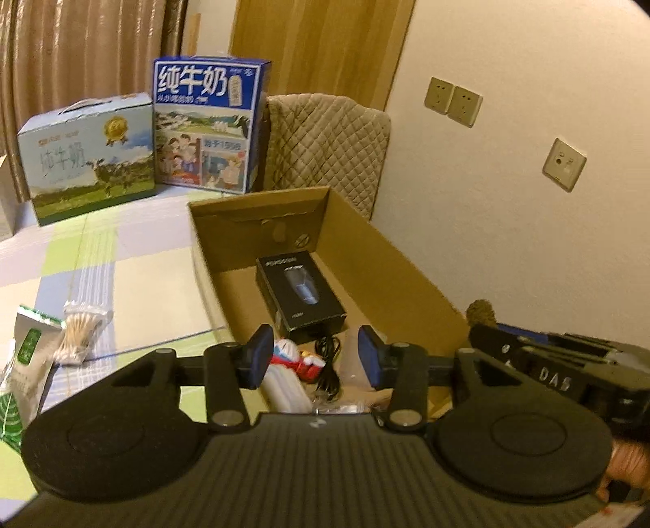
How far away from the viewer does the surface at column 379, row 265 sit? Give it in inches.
15.3 in
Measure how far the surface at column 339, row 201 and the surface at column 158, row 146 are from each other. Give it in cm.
41.0 cm
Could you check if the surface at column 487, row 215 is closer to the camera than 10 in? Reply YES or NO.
NO
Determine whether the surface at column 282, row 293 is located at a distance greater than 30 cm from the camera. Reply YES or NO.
YES
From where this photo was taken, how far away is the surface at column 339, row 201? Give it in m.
0.432 m
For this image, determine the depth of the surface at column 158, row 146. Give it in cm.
54.4 cm
